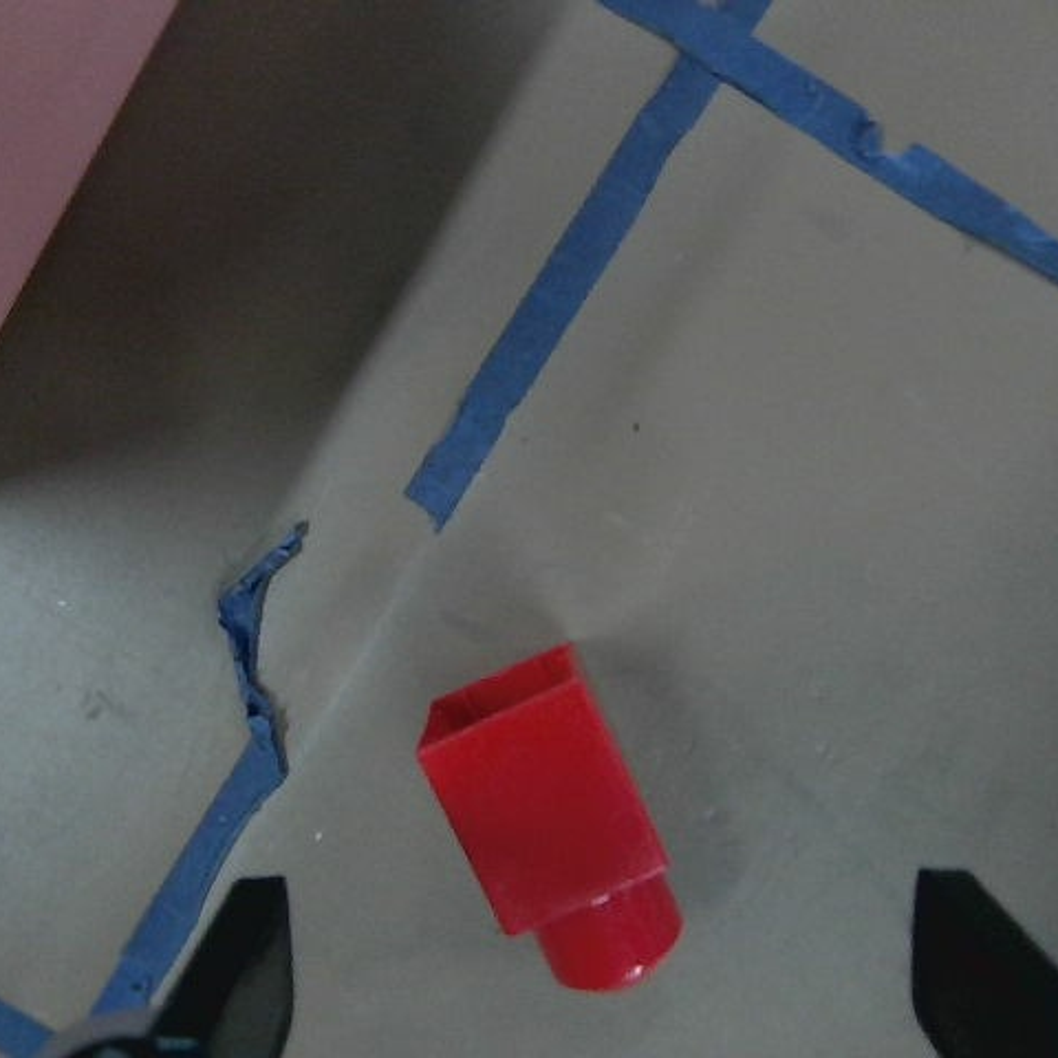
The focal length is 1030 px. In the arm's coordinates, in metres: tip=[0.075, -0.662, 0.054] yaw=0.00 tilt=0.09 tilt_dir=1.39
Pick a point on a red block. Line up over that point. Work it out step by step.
Red block: pixel (519, 754)
Going straight down, the gripper lands at: (589, 866)
Gap right in the picture ≈ -0.011 m
Gap up in the picture ≈ 0.019 m
Picture right, in the arm's axes = (cos(yaw), sin(yaw)) = (cos(0.00), sin(0.00)) = (1.000, 0.000)
Picture up, in the arm's axes = (-sin(yaw), cos(yaw)) = (0.000, 1.000)
Move = gap right × picture right + gap up × picture up = -0.011 × (1.000, 0.000) + 0.019 × (0.000, 1.000) = (-0.011, 0.019) m
Goal = tip + move = (0.075, -0.662) + (-0.011, 0.019) = (0.064, -0.643) m
Distance to move = √((-0.011)² + 0.019²) = 0.022 m
Lined up to begin with (within 0.02 m)? 0.022 ≥ 0.02, so no
